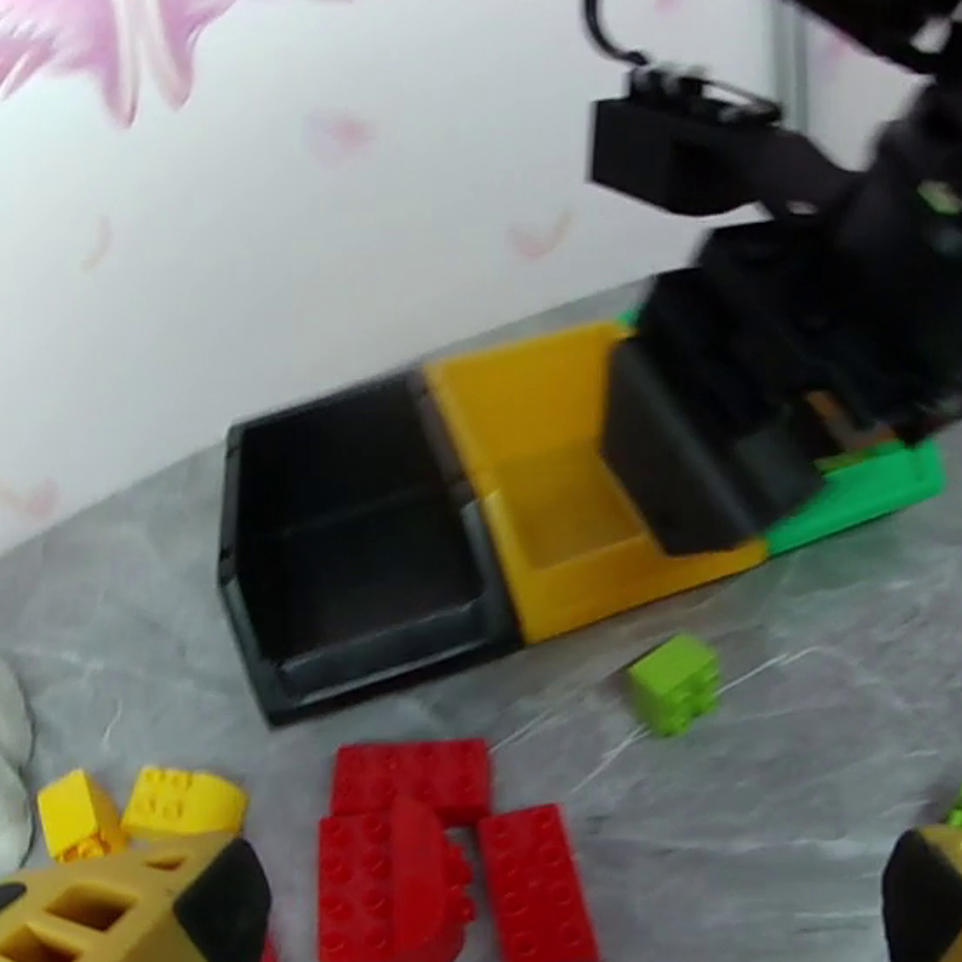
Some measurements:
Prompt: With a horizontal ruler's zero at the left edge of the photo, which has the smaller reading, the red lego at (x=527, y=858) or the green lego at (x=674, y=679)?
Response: the red lego

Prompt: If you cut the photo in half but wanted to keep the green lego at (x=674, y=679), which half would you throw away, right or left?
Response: left

